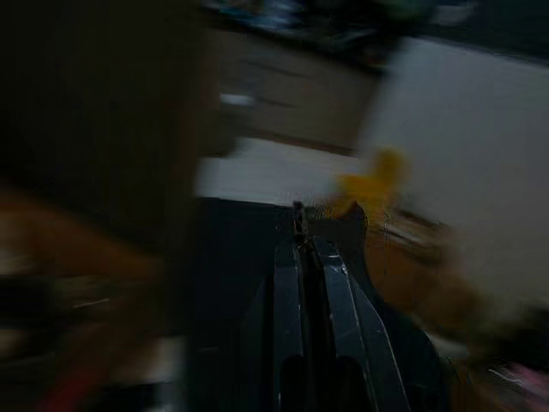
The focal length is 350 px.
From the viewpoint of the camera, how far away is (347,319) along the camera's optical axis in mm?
72

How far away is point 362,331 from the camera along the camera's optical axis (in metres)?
0.070

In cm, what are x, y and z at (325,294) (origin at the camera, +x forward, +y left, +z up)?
(7.6, -1.0, -2.0)

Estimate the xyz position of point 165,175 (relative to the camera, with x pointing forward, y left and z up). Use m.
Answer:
(0.788, 0.255, 0.065)

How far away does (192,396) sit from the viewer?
2.747ft

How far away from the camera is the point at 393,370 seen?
6.5 cm

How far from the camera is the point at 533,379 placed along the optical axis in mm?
775

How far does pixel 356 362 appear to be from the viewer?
6.5 cm

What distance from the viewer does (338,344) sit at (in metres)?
0.067

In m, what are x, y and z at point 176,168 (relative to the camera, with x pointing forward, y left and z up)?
(0.786, 0.229, 0.080)

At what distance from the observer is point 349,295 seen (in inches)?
3.04

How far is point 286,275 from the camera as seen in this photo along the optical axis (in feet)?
0.270
